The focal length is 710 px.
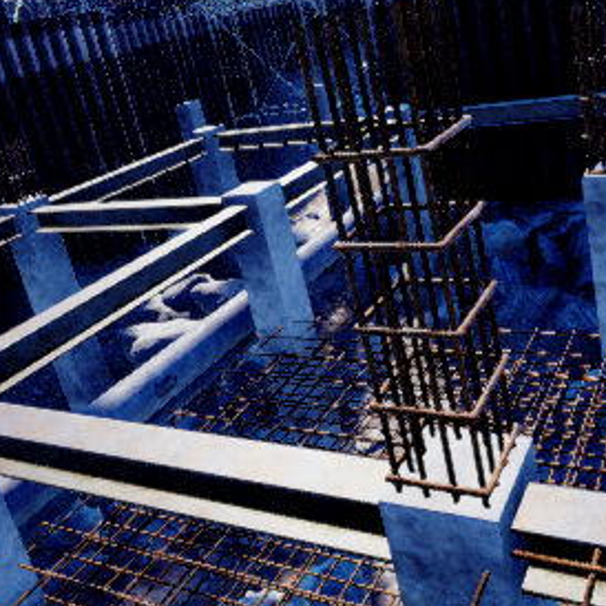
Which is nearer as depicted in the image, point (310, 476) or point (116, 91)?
point (310, 476)

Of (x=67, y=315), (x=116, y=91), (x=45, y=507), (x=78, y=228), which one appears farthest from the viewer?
(x=116, y=91)

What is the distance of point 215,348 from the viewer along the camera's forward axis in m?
12.2

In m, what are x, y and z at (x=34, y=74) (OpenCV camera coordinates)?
(-6.58, -5.77, 17.83)

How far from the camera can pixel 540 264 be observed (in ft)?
45.5

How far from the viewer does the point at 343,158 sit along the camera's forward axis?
2803 millimetres

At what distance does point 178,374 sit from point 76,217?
322cm

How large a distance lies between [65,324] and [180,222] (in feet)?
12.0

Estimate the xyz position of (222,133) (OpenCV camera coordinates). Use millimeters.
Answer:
(-1806, -3964, 16242)

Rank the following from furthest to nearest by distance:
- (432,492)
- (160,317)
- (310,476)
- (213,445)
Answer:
1. (160,317)
2. (213,445)
3. (310,476)
4. (432,492)

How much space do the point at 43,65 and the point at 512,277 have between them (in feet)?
42.0

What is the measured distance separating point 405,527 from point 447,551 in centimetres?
22

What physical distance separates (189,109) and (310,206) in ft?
17.2

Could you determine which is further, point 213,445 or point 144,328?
point 144,328

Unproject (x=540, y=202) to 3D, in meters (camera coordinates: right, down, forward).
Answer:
(5.37, -2.29, 15.24)

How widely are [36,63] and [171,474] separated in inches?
623

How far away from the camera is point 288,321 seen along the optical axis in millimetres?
10456

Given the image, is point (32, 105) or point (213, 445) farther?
point (32, 105)

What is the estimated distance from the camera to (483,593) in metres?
3.47

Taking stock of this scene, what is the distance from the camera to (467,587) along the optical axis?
3.50m

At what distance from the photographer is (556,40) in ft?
43.8

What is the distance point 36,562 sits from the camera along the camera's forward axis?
436 inches

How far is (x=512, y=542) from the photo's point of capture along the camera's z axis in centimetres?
338
